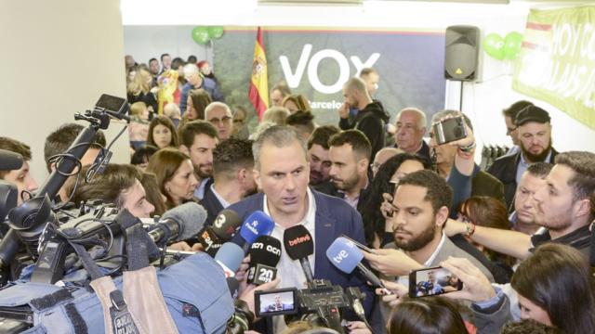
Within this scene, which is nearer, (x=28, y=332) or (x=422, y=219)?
(x=28, y=332)

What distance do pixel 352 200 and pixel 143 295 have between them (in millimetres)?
2622

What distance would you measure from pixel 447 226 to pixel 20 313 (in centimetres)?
195

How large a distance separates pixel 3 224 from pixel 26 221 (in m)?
0.24

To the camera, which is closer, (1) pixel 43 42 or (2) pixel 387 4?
(1) pixel 43 42

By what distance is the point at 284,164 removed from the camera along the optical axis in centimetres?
246

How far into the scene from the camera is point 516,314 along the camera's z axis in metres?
2.13

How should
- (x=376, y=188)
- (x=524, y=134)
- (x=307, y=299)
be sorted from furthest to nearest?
(x=524, y=134) → (x=376, y=188) → (x=307, y=299)

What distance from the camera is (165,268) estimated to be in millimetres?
1300

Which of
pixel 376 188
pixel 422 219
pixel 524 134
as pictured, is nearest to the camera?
pixel 422 219

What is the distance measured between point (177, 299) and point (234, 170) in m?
2.10

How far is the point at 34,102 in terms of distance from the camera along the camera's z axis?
11.1 ft

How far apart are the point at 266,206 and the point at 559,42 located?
5966 millimetres

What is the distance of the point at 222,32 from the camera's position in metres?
10.7

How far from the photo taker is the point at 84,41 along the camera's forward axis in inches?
153

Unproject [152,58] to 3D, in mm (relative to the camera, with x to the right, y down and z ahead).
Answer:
(-2349, -1749, 10641)

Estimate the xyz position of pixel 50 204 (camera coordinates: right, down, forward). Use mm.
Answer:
(-482, 74, 1288)

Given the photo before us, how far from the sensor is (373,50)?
10.9 m

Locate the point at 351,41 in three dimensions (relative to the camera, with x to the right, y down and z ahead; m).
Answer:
(0.89, -2.07, 10.84)

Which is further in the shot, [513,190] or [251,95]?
[251,95]

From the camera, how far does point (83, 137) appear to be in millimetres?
1457

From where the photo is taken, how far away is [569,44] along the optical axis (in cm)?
715

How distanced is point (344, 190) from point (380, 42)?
7603 millimetres
